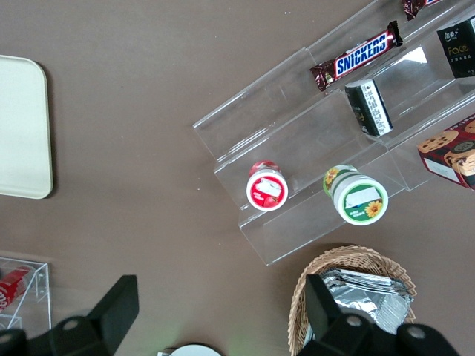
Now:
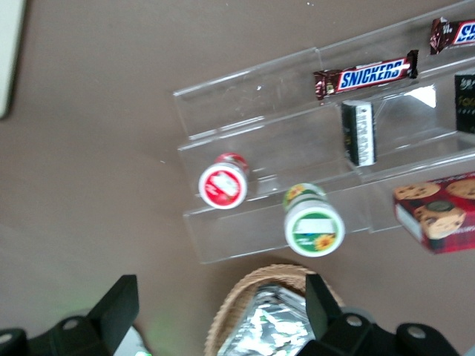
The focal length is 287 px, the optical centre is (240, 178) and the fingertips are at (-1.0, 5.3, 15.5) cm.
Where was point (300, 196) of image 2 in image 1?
[338, 177]
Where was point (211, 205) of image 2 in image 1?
[261, 210]
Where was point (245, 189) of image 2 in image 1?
[286, 187]
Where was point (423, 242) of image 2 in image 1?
[461, 182]
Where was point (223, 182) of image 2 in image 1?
[267, 186]
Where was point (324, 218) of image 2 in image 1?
[367, 187]
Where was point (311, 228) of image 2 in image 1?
[359, 199]
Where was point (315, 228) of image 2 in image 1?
[362, 199]
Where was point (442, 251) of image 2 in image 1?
out of view
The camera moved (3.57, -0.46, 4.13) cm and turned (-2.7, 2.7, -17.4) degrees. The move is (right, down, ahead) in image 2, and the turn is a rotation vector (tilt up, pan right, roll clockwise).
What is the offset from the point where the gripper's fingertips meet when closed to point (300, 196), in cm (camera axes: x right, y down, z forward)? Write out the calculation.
Match in image 1: (338, 177)
Lens distortion: small
With the camera's turn undone = (338, 177) rotated by (2.7, -2.7, 17.4) degrees = (321, 191)
Shift in x = 321 - 300 = 21 px
Pixels from centre = 321 - 240 = 81 px
Depth = (focal length · move right - pixels from centre · move ahead) / shift = (287 · 3.57 - 81 · 4.13) / 21 = (1024.59 - 334.53) / 21 = 690.06 / 21 = 32.9 cm
Right of the camera = (x - centre x) · depth / focal length = (300 - 240) · 32.9 / 287 = 6.9 cm
Down from the camera = (y - centre y) · depth / focal length = (196 - 178) · 32.9 / 287 = 2.1 cm
Offset = (right, down, depth) - fingertips = (6.9, 2.1, 32.9) - (-1.0, 5.3, 15.5) = (7.9, -3.2, 17.4) cm
Between the fingers? no
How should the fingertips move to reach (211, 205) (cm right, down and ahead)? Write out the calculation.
Match in image 1: (261, 210)
Lens distortion: small
With the camera's turn undone = (261, 210) rotated by (2.7, -2.7, 17.4) degrees = (239, 199)
Shift in x = 239 - 211 = 28 px
Pixels from centre = 239 - 240 = -1 px
Depth = (focal length · move right - pixels from centre · move ahead) / shift = (287 · 3.57 - (-1) · 4.13) / 28 = (1024.59 - (-4.13)) / 28 = 1028.72 / 28 = 36.7 cm
Right of the camera = (x - centre x) · depth / focal length = (211 - 240) · 36.7 / 287 = -3.7 cm
Down from the camera = (y - centre y) · depth / focal length = (205 - 178) · 36.7 / 287 = 3.5 cm
Offset = (right, down, depth) - fingertips = (-3.7, 3.5, 36.7) - (-1.0, 5.3, 15.5) = (-2.7, -1.8, 21.2) cm
Between the fingers? no
